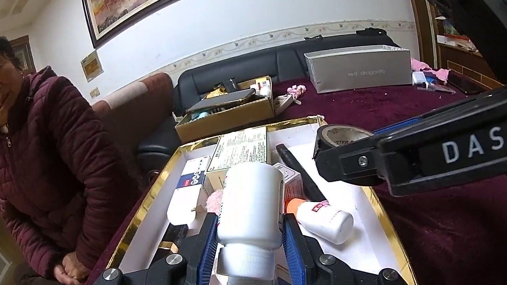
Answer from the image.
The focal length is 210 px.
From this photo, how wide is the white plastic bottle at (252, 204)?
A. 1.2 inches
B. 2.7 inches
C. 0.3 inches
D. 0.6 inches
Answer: A. 1.2 inches
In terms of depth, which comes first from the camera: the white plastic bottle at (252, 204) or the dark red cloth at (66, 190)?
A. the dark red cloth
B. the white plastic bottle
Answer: B. the white plastic bottle
